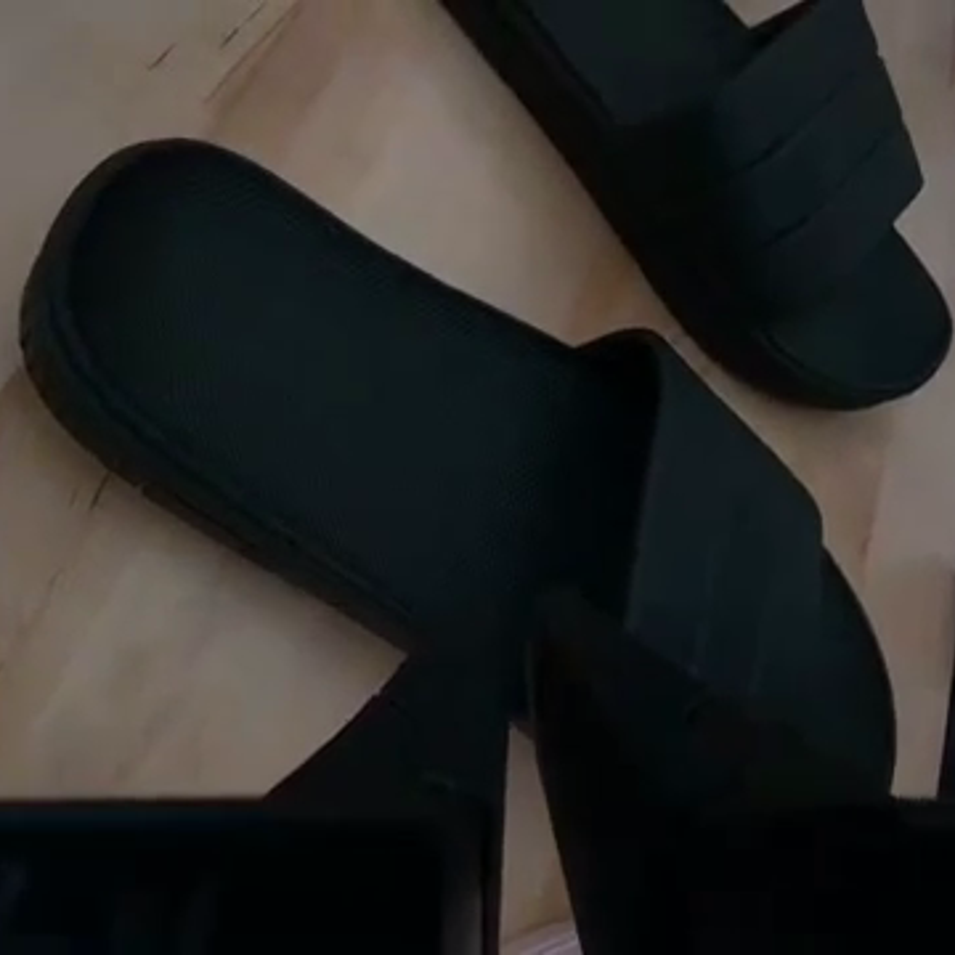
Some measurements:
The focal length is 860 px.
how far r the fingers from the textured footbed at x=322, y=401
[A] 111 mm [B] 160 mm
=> A
